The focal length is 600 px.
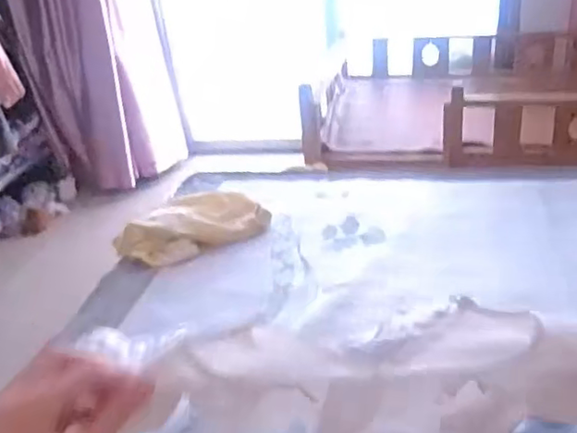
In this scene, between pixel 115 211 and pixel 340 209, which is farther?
pixel 115 211

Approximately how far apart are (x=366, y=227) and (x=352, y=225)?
0.04m

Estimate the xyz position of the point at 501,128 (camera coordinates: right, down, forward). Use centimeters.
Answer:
(70.3, -29.2, 191.5)

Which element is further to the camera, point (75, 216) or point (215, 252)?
point (75, 216)

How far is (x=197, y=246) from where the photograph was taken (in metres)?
1.51

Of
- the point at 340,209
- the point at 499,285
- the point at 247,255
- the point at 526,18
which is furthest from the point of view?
the point at 526,18

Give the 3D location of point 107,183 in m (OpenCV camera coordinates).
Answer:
(-0.786, -0.145, 2.810)

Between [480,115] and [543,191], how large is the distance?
0.43 metres

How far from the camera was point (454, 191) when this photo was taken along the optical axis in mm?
1668

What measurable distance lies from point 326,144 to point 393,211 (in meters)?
0.57

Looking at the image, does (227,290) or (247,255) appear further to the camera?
(247,255)

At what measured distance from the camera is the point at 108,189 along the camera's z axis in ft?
9.29

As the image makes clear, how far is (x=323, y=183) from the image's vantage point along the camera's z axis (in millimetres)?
1747

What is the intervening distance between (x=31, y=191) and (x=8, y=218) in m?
0.21

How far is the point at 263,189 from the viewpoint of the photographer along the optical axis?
5.700ft

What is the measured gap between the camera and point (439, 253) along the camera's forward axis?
1353mm

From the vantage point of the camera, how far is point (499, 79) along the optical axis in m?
2.75

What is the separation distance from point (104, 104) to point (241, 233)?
1.48 m

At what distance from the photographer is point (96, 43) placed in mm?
2663

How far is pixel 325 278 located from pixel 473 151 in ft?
3.00

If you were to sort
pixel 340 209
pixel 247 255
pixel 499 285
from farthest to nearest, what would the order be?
pixel 340 209
pixel 247 255
pixel 499 285

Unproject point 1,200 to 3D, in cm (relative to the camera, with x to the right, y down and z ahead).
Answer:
(-111.9, -6.4, 257.0)

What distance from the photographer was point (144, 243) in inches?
59.34
